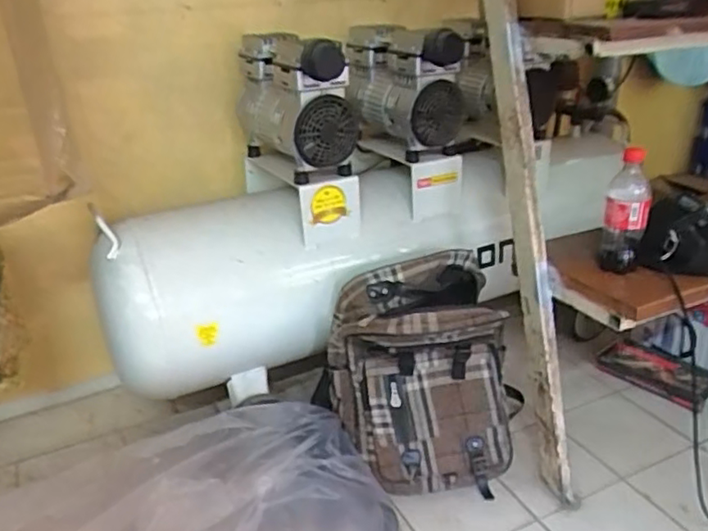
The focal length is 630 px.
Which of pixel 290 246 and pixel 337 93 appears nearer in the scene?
pixel 337 93

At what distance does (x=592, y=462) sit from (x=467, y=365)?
0.298 meters

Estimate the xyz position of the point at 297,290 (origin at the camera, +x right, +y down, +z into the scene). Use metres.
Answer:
(-0.102, 0.046, 1.149)

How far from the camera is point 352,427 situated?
3.678 ft

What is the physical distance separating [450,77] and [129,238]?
0.616 metres

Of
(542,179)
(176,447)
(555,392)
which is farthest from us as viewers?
(542,179)

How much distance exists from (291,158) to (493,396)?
1.820 feet

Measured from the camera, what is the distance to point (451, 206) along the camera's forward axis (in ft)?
4.065

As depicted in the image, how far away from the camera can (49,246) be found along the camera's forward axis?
4.028ft

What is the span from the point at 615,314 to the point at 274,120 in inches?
25.11

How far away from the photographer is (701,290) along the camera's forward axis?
35.81 inches

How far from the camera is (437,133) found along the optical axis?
3.769ft

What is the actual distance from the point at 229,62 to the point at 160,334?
1.688 feet

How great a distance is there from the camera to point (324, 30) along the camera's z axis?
126.4 cm

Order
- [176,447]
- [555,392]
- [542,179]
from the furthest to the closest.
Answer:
[542,179] > [555,392] > [176,447]

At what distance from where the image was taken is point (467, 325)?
98.5 cm

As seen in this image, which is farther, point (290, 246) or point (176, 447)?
point (290, 246)

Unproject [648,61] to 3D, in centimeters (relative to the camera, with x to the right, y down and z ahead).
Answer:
(70.5, -48.9, 152.1)

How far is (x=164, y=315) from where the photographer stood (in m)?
1.054

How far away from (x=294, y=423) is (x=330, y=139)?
478mm

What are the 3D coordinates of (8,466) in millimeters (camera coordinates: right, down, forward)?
(-676, 394, 1229)

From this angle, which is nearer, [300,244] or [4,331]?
[4,331]

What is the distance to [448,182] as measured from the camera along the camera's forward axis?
1.204 meters
